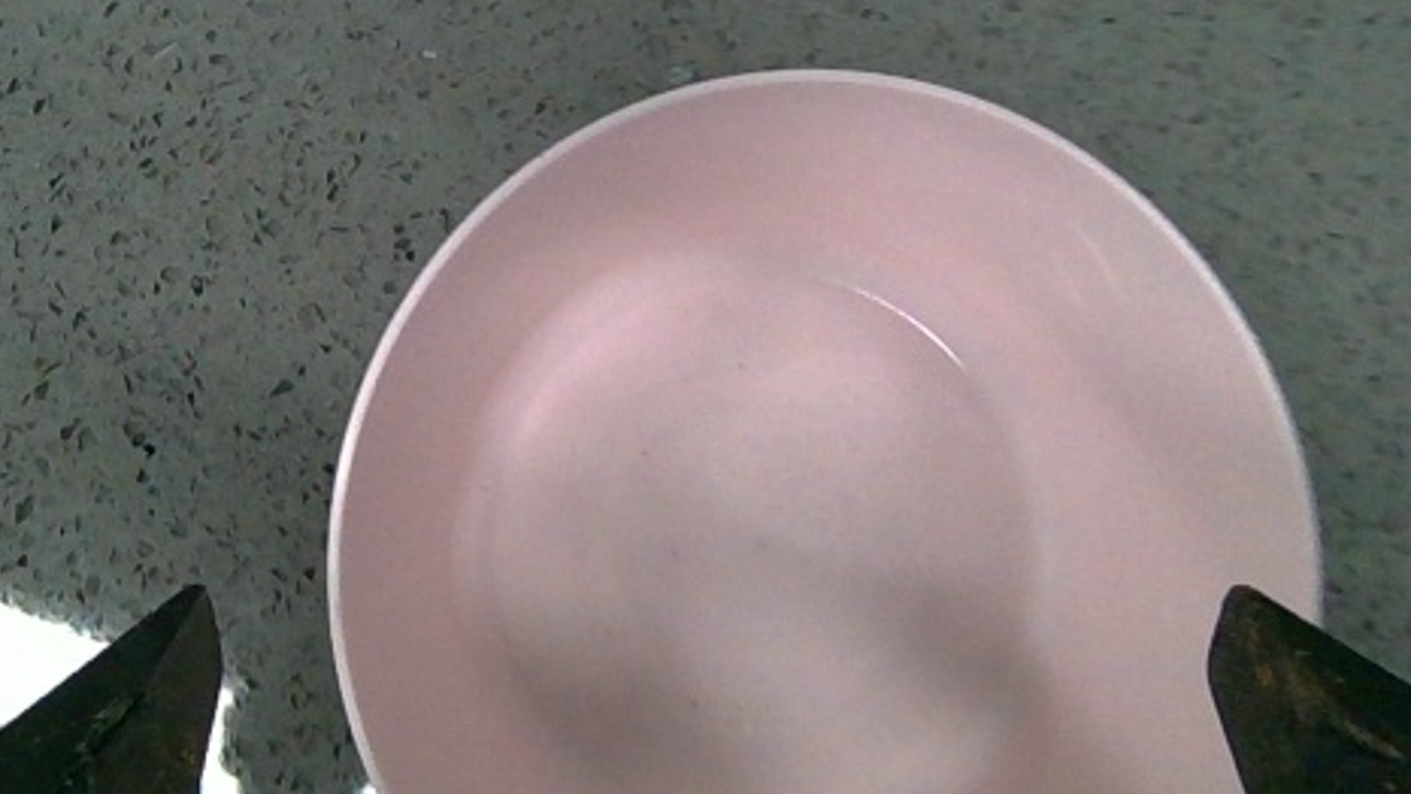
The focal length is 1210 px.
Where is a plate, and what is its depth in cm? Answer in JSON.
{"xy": [819, 462], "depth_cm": 18.6}
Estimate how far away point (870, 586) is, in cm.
18.3
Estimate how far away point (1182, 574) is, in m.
0.16
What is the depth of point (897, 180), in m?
0.16
